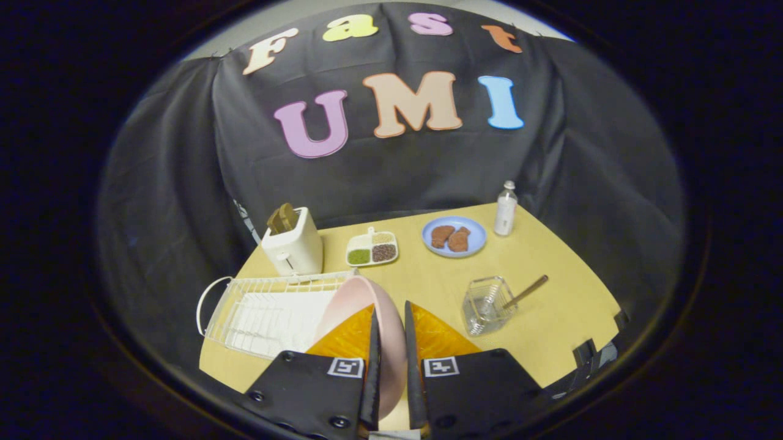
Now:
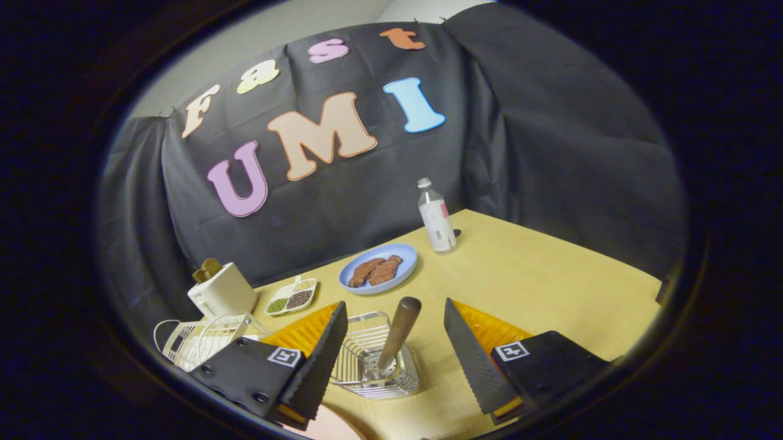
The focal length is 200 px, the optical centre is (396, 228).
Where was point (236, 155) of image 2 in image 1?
[317, 99]
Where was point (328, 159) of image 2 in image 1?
[416, 126]
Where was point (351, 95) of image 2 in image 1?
[451, 76]
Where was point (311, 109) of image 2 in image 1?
[409, 77]
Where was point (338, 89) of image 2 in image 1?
[439, 66]
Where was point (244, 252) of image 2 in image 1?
[303, 191]
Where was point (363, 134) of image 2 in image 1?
[452, 114]
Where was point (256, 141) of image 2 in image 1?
[345, 91]
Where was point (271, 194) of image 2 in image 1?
[349, 143]
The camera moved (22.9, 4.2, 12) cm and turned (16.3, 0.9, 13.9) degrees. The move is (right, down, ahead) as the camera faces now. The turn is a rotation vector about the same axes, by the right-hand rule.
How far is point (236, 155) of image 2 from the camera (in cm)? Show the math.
In image 1: (317, 99)
Lens distortion: too large to triangulate
Estimated depth ≈ 56.9 cm
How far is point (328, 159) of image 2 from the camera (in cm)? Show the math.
In image 1: (416, 126)
Lens distortion: too large to triangulate
Estimated depth ≈ 65.7 cm
